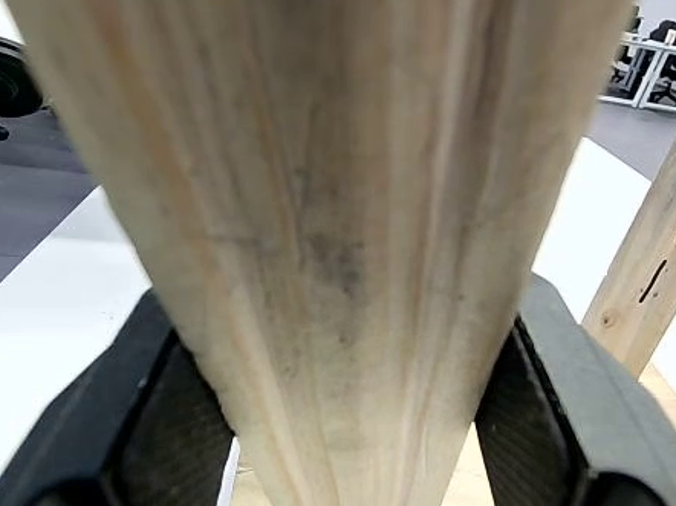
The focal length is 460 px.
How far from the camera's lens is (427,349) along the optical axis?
2.45 inches

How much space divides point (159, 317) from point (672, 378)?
1.204 ft

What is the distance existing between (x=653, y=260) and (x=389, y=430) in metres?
0.170

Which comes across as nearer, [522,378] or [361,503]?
[522,378]

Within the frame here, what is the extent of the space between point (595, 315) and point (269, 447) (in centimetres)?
19.4

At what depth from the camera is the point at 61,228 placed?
0.365 m

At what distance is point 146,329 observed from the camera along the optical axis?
0.217 feet

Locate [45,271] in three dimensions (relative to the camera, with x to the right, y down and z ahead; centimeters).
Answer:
(-20.0, 1.2, 32.1)

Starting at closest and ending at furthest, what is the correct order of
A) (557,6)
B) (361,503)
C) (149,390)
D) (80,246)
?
1. (557,6)
2. (149,390)
3. (361,503)
4. (80,246)

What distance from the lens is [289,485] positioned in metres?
0.091

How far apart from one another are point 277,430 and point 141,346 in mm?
26

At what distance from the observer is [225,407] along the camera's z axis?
74 millimetres

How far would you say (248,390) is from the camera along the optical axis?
69mm

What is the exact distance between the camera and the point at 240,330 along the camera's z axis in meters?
0.060

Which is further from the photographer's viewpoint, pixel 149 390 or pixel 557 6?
pixel 149 390

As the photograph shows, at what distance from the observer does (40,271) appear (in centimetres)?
32.0

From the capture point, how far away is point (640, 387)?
0.059m

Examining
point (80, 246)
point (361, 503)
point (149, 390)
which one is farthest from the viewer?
point (80, 246)

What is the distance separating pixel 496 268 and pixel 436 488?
6.2 cm

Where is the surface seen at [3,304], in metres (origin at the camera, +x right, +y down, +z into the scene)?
(-0.204, 0.032, 0.289)

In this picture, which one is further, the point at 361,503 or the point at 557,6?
the point at 361,503

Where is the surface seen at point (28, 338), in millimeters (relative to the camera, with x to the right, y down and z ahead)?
(-178, 49, 272)
